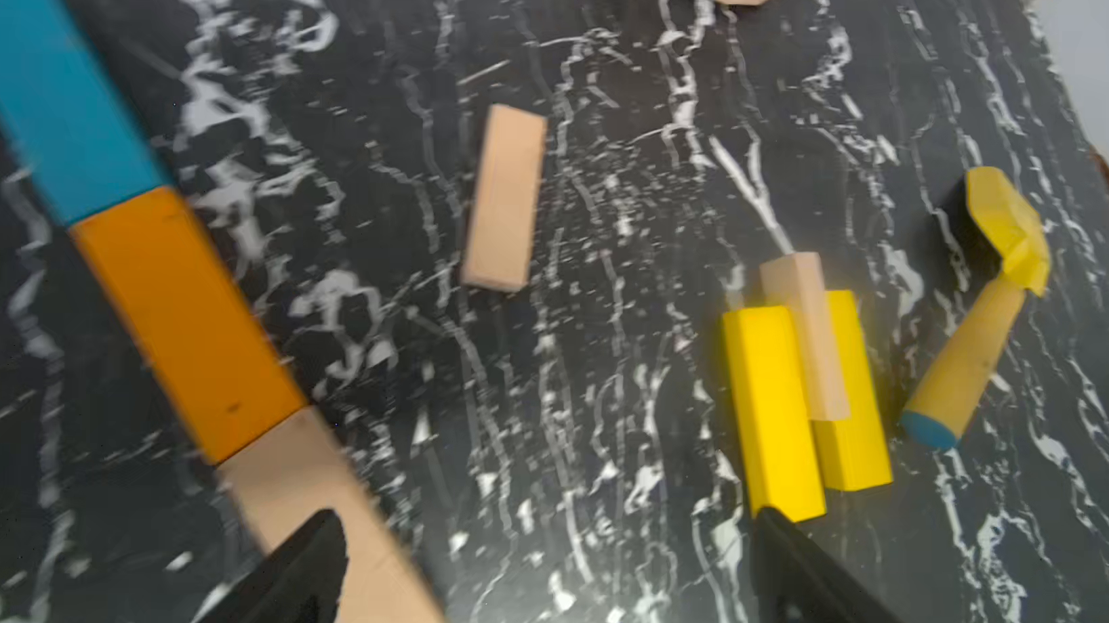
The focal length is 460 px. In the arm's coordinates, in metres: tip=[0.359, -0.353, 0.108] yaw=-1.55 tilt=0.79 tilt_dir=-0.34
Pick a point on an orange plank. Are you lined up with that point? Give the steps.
Orange plank: at (188, 315)
Where the gripper would land if lowered straight down: (473, 472)
Offset right in the picture ≈ -0.099 m
Offset up in the picture ≈ 0.052 m
Picture right, in the arm's axes = (cos(yaw), sin(yaw)) = (cos(-1.55), sin(-1.55)) = (0.021, -1.000)
Picture up, in the arm's axes = (-sin(yaw), cos(yaw)) = (1.000, 0.021)
Move = offset right × picture right + offset up × picture up = -0.099 × (0.021, -1.000) + 0.052 × (1.000, 0.021) = (0.050, 0.100) m
New position = tip + move = (0.359, -0.353) + (0.050, 0.100) = (0.409, -0.253) m
Distance to move = √(0.050² + 0.100²) = 0.112 m
Lined up (within 0.02 m)? 0.112 ≥ 0.02, so no
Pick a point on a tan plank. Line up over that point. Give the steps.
Tan plank: at (377, 571)
Where the gripper would land if lowered straight down: (473, 472)
Offset right in the picture ≈ -0.034 m
Offset up in the picture ≈ -0.025 m
Picture right, in the arm's axes = (cos(yaw), sin(yaw)) = (cos(-1.55), sin(-1.55)) = (0.021, -1.000)
Picture up, in the arm's axes = (-sin(yaw), cos(yaw)) = (1.000, 0.021)
Move = offset right × picture right + offset up × picture up = -0.034 × (0.021, -1.000) + (-0.025) × (1.000, 0.021) = (-0.026, 0.033) m
New position = tip + move = (0.359, -0.353) + (-0.026, 0.033) = (0.333, -0.320) m
Distance to move = √((-0.026)² + 0.033²) = 0.042 m
Already lined up (within 0.02 m)? 0.042 ≥ 0.02, so no
